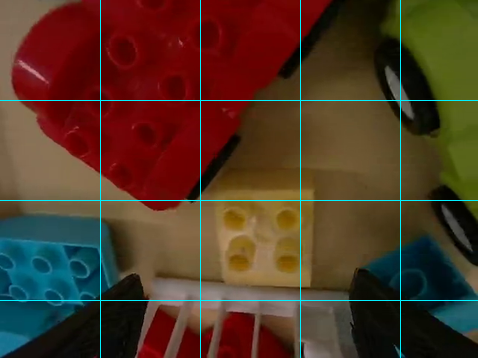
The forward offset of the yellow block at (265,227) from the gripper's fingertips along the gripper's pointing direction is 0.7 centimetres.
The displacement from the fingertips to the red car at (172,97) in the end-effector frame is 2.0 centimetres to the left, 5.9 centimetres up and 1.0 centimetres forward.
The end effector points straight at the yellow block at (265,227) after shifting 0.6 centimetres to the right and 1.8 centimetres up.
